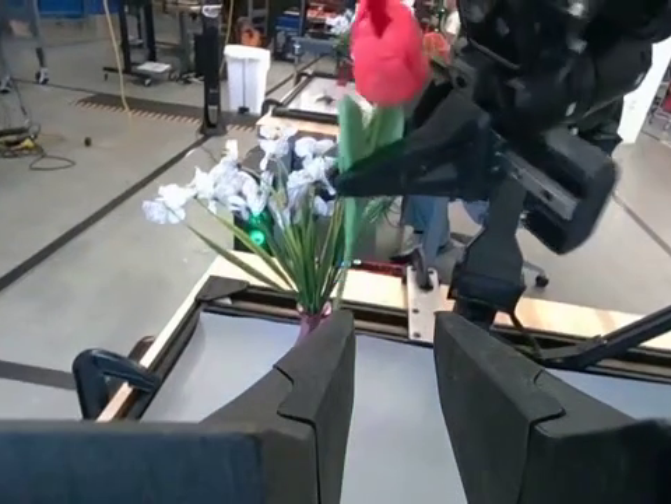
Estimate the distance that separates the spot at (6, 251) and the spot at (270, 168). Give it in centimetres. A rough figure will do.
275 centimetres.
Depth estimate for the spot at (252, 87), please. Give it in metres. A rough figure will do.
5.01 metres.
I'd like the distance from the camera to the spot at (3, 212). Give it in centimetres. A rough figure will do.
289 centimetres.
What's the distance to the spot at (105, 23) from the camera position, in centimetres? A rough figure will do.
635 centimetres.
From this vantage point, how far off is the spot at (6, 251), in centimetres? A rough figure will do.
251 centimetres.
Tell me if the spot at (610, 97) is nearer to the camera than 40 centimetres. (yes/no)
Yes.
